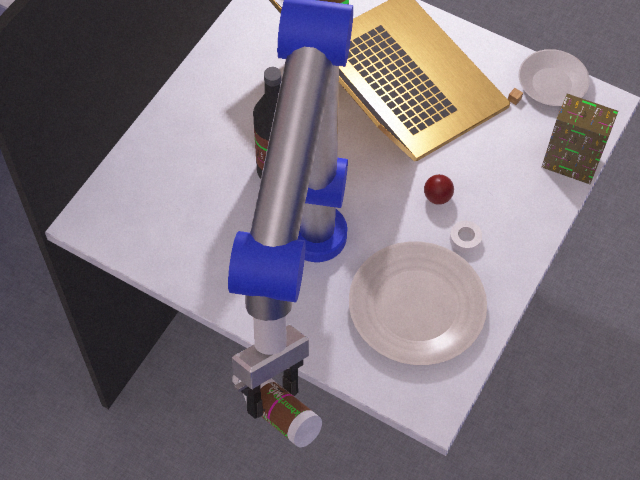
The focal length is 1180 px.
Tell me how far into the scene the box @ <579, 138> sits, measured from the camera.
2.20 m.
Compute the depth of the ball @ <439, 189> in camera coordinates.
2.23 m.
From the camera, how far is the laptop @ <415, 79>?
2.41 m.
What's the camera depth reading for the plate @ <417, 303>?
2.16 m.
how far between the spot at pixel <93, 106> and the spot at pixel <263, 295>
0.72 m.
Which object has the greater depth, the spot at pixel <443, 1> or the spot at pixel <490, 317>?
The spot at pixel <443, 1>.
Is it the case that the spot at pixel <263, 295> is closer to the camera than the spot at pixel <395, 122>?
Yes.
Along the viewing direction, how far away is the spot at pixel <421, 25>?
2.48 m.
